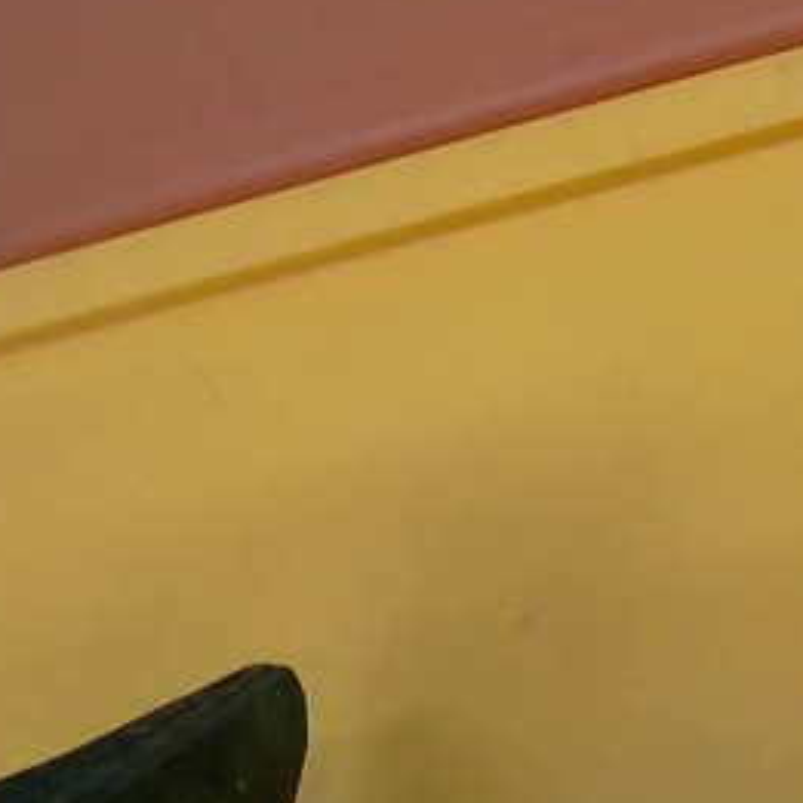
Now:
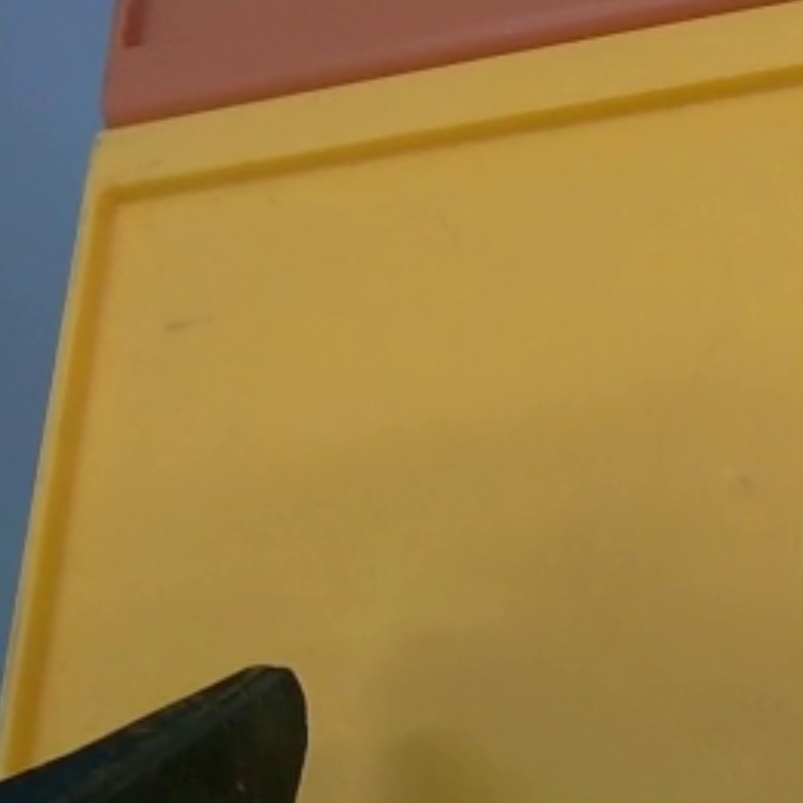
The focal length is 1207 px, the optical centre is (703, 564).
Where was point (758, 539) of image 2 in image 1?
[541, 681]
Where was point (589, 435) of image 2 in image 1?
[363, 590]
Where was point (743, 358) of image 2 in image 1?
[509, 494]
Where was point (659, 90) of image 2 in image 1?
[401, 226]
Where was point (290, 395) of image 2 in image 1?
[56, 579]
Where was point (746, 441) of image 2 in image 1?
[520, 580]
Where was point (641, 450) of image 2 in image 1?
[417, 601]
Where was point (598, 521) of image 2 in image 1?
[381, 679]
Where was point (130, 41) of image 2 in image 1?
out of view
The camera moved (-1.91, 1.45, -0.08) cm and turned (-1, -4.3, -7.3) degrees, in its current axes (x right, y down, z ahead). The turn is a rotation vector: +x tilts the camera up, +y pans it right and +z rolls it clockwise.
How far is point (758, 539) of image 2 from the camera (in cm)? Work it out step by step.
Match in image 1: (541, 681)
Lens distortion: small
Without the rotation = (541, 681) rotated by (1, 4.3, 7.3) degrees = (620, 643)
Shift in x = 620 - 758 = -138 px
Pixels from centre = 620 - 703 = -83 px
Depth = (focal length * move right - pixels from centre * move ahead) / shift = (1207 * (-1.91) - (-83) * (-0.08)) / (-138) = (-2305.37 - 6.64) / (-138) = -2312.01 / (-138) = 16.8 cm
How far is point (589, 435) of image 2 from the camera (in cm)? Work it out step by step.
Match in image 1: (363, 590)
Lens distortion: small
Without the rotation = (363, 590) rotated by (1, 4.3, 7.3) degrees = (459, 532)
Shift in x = 459 - 589 = -130 px
Pixels from centre = 459 - 703 = -244 px
Depth = (focal length * move right - pixels from centre * move ahead) / shift = (1207 * (-1.91) - (-244) * (-0.08)) / (-130) = (-2305.37 - 19.52) / (-130) = -2324.89 / (-130) = 17.9 cm
